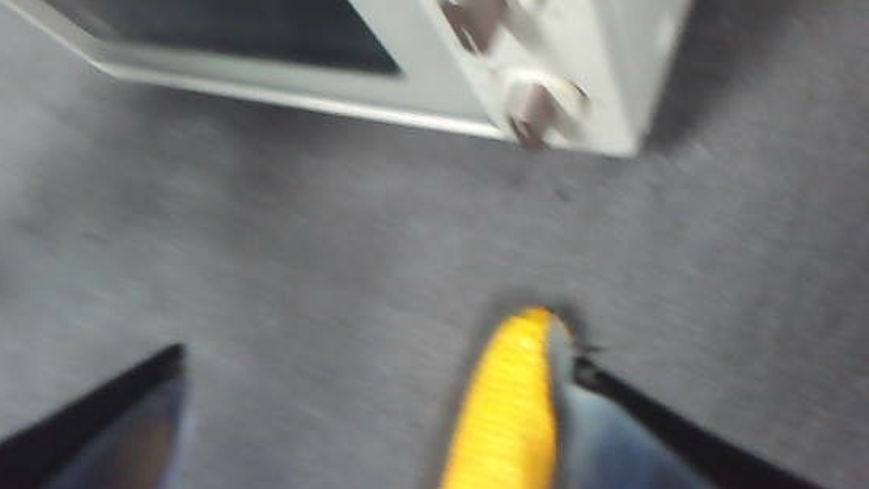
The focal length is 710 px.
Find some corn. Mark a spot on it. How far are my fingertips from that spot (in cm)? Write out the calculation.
Where the fingertips would meet: pixel (372, 362), depth ≈ 13.4 cm
Corn: pixel (494, 465), depth ≈ 28.7 cm
Ahead = object depth − fingertip depth = 28.7 − 13.4 = 15.3 cm
Right of the fingertips ≈ 4.9 cm
Down from the fingertips ≈ 7.1 cm
Straight-line distance = √(ahead² + right² + down²) = √(15.3² + 4.9² + 7.1²) = 17.6 cm
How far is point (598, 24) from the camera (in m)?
0.23
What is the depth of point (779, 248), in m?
0.30
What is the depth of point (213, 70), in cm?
41.7
